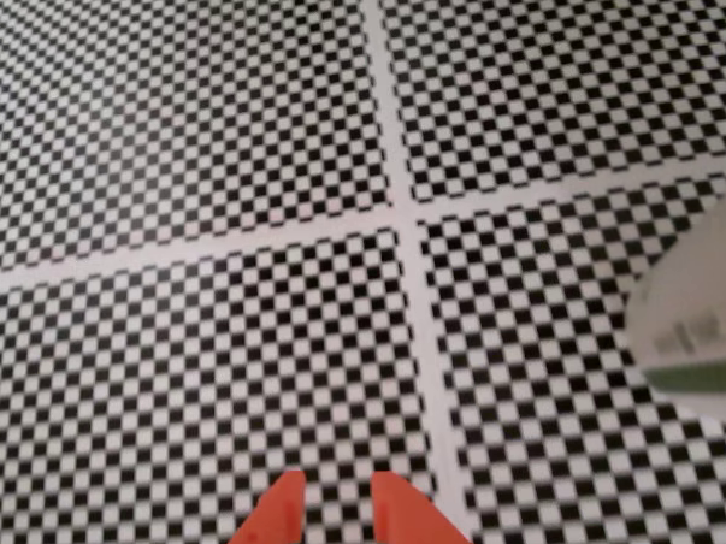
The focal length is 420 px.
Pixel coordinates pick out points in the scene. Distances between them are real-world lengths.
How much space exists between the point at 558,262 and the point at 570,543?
0.11m

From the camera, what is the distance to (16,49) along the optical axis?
0.23m

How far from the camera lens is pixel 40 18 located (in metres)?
0.23

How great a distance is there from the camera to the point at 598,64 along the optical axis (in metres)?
0.20

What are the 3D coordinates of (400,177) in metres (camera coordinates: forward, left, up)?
(0.191, -0.017, 0.043)

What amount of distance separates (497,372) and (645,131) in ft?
0.41

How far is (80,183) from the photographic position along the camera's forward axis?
0.20 meters

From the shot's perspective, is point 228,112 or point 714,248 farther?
point 228,112

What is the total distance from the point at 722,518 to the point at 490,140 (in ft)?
0.56

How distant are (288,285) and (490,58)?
5.62 inches

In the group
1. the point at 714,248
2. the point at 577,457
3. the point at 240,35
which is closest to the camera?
the point at 714,248

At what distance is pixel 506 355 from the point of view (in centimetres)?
16.9

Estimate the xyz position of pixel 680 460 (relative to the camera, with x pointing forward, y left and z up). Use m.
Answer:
(0.154, -0.118, -0.070)

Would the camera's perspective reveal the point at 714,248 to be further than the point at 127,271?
No

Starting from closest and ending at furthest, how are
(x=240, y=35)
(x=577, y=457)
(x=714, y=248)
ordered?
(x=714, y=248) → (x=577, y=457) → (x=240, y=35)

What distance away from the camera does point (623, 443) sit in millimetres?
157

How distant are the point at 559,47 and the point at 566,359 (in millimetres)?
144

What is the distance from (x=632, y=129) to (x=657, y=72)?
32 mm

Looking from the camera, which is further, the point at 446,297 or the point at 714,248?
the point at 446,297

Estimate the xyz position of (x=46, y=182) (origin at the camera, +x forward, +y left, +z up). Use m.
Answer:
(0.207, 0.158, 0.045)

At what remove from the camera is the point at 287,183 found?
19.6 cm

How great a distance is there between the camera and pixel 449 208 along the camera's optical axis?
0.610 feet

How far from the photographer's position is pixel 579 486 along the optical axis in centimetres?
15.5
